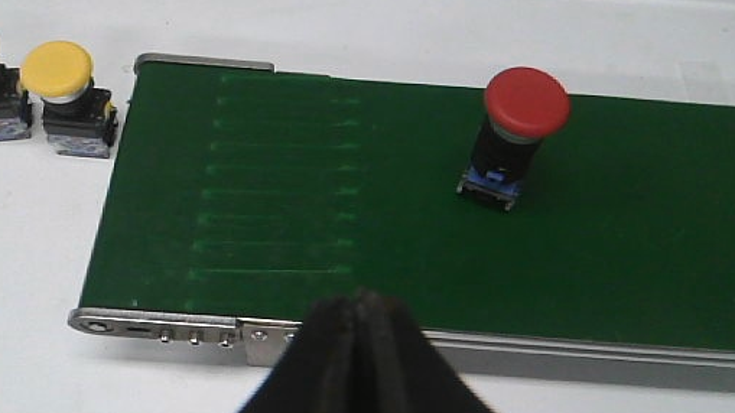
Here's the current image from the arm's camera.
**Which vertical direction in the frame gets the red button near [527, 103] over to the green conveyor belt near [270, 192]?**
down

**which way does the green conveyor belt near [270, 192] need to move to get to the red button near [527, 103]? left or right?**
right

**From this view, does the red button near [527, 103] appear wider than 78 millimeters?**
no

